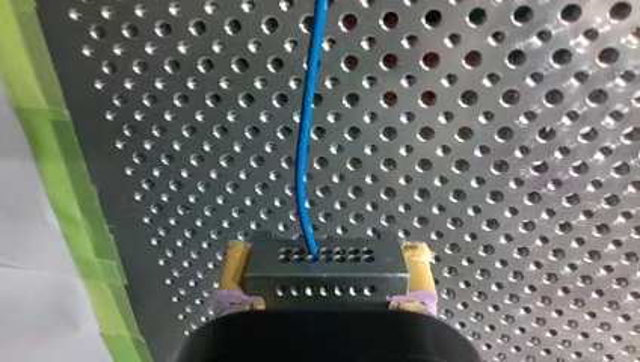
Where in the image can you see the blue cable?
(307,136)

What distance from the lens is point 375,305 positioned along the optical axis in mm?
117

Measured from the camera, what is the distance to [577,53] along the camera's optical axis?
21.4 centimetres

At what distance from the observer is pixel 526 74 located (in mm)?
223

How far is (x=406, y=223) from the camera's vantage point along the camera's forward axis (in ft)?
0.94

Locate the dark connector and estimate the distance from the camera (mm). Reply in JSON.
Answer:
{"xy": [325, 272], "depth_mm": 115}

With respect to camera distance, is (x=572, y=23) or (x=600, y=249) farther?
(x=600, y=249)

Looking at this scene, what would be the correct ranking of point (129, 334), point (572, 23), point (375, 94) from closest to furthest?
point (572, 23) < point (375, 94) < point (129, 334)

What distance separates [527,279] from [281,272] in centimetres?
23.0

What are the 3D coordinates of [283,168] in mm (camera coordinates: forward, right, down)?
(281, -24, -16)

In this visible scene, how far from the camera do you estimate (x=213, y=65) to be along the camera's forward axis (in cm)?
25.3

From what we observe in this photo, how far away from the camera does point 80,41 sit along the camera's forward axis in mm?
259

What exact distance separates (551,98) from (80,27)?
25.5cm

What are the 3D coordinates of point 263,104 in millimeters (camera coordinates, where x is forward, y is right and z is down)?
(260, -33, -51)

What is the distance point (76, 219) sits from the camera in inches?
13.47

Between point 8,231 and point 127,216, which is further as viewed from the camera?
point 8,231

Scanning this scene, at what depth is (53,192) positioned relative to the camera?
331mm

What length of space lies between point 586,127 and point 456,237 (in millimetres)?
95

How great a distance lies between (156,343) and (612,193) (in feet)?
1.23
